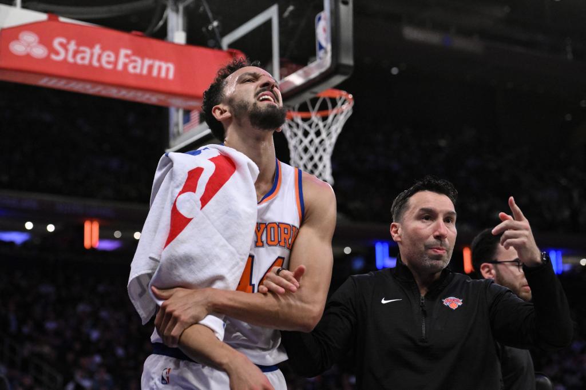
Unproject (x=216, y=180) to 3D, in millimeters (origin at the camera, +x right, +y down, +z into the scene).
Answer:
(-265, -48, 2393)

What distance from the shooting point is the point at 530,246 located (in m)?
2.56

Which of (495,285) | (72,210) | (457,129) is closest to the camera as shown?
(495,285)

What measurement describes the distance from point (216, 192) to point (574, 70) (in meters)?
17.7

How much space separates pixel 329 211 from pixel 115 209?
13800 mm

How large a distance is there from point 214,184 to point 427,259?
1148mm

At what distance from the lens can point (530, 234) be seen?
8.47ft

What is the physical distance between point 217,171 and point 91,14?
5.05 m

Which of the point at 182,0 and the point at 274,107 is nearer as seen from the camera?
the point at 274,107

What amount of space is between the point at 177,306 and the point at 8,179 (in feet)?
46.7

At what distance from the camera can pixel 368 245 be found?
1959 cm

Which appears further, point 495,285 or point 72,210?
point 72,210

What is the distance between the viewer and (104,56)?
523 centimetres

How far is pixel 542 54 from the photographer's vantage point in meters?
18.0

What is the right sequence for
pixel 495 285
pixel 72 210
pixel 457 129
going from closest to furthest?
pixel 495 285, pixel 72 210, pixel 457 129

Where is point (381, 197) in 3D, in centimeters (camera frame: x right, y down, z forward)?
(248, 7, 1953)

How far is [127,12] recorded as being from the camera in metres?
6.76

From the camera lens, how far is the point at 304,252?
2566mm

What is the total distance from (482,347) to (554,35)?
17382 millimetres

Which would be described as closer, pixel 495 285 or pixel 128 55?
pixel 495 285

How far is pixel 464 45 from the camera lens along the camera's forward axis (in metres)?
17.1

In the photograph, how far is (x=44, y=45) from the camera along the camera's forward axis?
16.6 feet

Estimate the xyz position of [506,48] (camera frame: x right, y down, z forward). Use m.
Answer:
(5.36, -3.68, 17.52)
